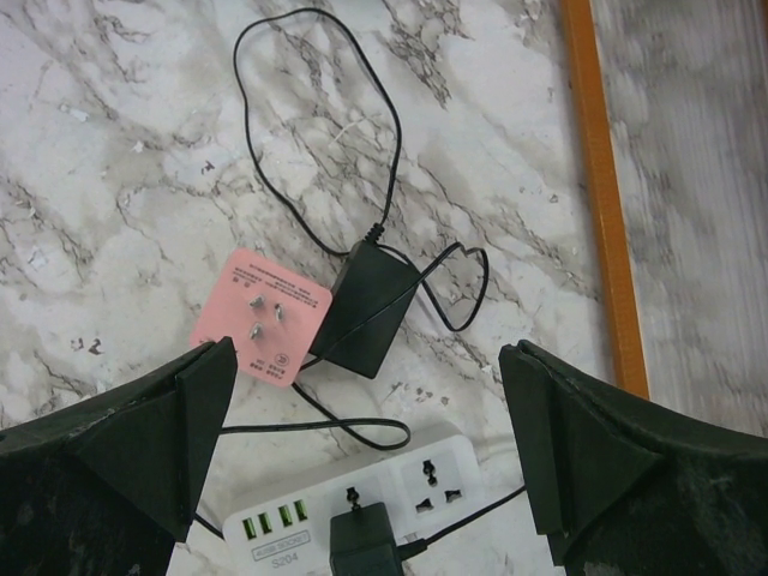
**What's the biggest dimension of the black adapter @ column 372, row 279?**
That's around 2.8 inches.

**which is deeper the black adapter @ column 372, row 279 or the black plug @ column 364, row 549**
The black adapter is farther.

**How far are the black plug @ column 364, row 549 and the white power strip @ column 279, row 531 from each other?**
Roughly 2.7 inches in a straight line.

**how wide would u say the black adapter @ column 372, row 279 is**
roughly 1.8 inches

